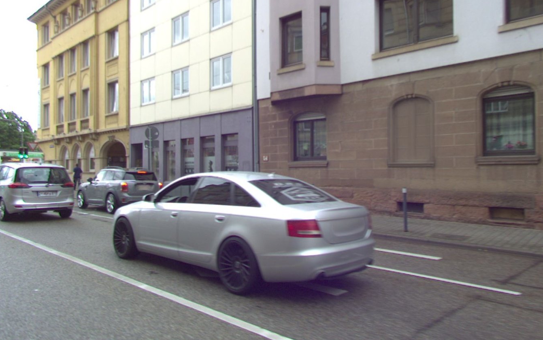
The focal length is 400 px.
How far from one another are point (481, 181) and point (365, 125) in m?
3.75

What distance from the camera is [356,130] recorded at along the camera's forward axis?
12.8m

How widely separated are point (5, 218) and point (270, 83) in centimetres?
940

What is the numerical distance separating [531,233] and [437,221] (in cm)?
237

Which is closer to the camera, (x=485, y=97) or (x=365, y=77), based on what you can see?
(x=485, y=97)

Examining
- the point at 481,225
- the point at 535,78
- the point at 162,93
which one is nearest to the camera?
the point at 535,78

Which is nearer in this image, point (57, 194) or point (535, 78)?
point (535, 78)

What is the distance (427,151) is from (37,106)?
3373cm

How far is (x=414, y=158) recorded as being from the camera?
11.4 metres

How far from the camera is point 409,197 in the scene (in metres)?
11.4

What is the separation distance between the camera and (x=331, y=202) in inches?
189

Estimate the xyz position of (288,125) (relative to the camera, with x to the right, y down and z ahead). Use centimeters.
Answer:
(63, -160, 1477)

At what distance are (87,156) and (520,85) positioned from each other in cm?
2626

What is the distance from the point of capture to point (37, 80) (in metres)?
34.6

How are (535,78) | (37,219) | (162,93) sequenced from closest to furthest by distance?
(535,78), (37,219), (162,93)

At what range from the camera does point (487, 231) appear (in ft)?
29.9

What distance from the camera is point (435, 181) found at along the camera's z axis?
36.0 ft

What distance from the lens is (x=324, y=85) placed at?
13.0 meters

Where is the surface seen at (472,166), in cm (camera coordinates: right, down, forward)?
(520, -8, 1029)

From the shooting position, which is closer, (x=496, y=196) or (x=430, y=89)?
(x=496, y=196)

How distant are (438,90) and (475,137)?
160cm

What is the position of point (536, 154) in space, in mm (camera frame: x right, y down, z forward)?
(6236, -349, 9312)

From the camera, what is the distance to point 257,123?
15.8m
